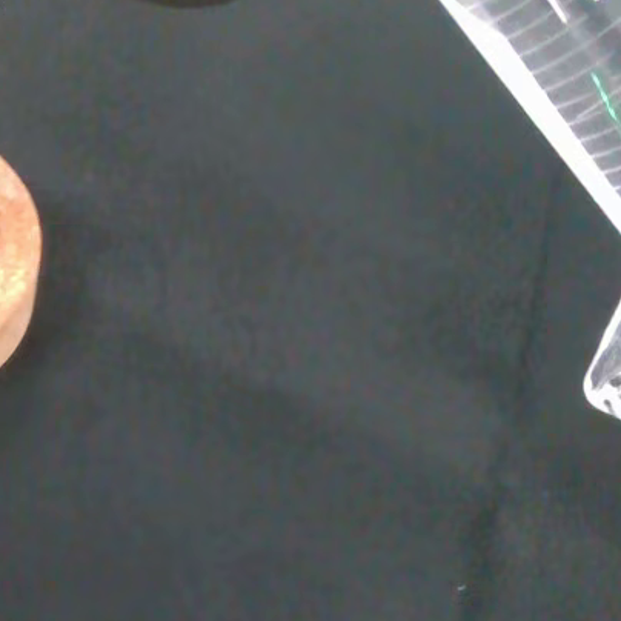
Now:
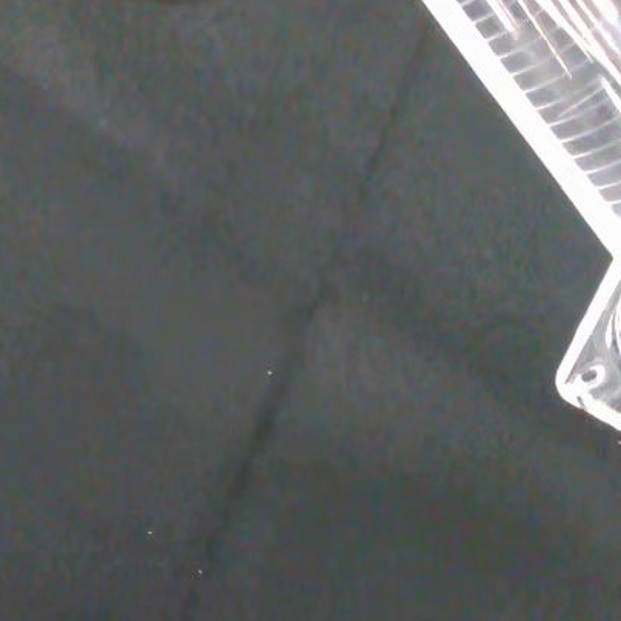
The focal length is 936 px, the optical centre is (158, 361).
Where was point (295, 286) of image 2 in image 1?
[470, 496]
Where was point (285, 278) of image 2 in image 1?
[458, 490]
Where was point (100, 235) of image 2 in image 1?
[273, 481]
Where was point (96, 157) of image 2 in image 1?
[257, 409]
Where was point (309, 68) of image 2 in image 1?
[440, 286]
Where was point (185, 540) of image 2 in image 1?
out of view
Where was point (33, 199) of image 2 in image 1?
[207, 458]
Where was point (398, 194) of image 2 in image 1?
[555, 386]
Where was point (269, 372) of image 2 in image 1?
[462, 588]
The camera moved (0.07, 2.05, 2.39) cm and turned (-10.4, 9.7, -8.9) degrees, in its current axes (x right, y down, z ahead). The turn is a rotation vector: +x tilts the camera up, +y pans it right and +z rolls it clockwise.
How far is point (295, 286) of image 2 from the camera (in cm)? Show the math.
In image 1: (470, 496)
Lens distortion: small
With the camera's turn undone = (470, 496) rotated by (10.4, -9.7, 8.9) degrees = (289, 356)
Disparity in y = 356 - 286 = 70 px
Pixels from centre = 356 - 361 = -5 px
Depth = (focal length * move down - pixels from centre * move ahead) / disparity = (936 * 2.05 - (-5) * 2.39) / 70 = (1918.8 - (-11.95)) / 70 = 1930.75 / 70 = 27.6 cm
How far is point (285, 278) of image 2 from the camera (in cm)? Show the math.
In image 1: (458, 490)
Lens distortion: small
With the camera's turn undone = (458, 490) rotated by (10.4, -9.7, 8.9) degrees = (279, 349)
Disparity in y = 349 - 278 = 71 px
Pixels from centre = 349 - 361 = -12 px
Depth = (focal length * move down - pixels from centre * move ahead) / disparity = (936 * 2.05 - (-12) * 2.39) / 71 = (1918.8 - (-28.68)) / 71 = 1947.48 / 71 = 27.4 cm
